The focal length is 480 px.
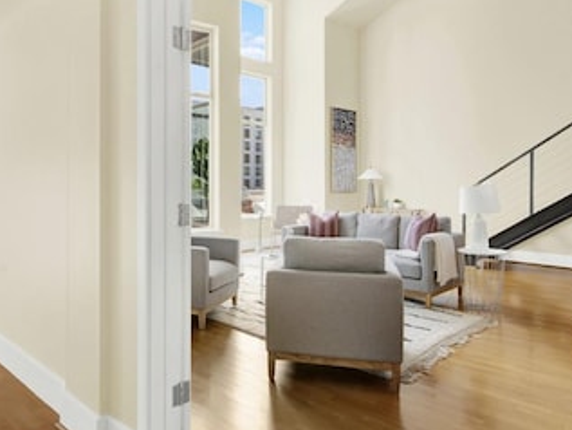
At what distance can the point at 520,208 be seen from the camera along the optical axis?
23.7 feet

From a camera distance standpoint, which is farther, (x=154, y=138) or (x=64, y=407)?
(x=64, y=407)

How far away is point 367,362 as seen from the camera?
116 inches

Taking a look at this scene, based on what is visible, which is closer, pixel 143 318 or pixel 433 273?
pixel 143 318

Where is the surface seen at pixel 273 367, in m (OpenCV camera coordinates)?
(-0.10, 0.92, 2.98)

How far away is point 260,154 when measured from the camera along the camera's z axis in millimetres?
8702

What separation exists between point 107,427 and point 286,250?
4.73ft

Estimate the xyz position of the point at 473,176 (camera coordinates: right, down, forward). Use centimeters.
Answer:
(275, -61, 757)

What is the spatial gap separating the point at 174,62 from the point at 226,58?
4.96 m

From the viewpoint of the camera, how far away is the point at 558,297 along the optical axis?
17.3 feet

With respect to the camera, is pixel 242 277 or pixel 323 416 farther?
pixel 242 277

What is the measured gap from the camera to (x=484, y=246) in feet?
16.0

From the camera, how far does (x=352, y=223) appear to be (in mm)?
5906

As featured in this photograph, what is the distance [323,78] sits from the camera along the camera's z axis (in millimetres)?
8240

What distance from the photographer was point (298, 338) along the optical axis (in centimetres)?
298

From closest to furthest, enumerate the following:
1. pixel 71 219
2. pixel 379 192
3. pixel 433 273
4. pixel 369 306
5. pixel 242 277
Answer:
pixel 71 219
pixel 369 306
pixel 433 273
pixel 242 277
pixel 379 192

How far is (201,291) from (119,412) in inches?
70.9

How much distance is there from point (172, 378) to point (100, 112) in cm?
118

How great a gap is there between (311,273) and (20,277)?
1.81 meters

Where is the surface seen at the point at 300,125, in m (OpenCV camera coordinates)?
(0.22, -1.66, 8.74)

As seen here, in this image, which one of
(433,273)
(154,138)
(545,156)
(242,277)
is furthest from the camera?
(545,156)

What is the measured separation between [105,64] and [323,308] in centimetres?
184

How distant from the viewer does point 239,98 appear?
266 inches
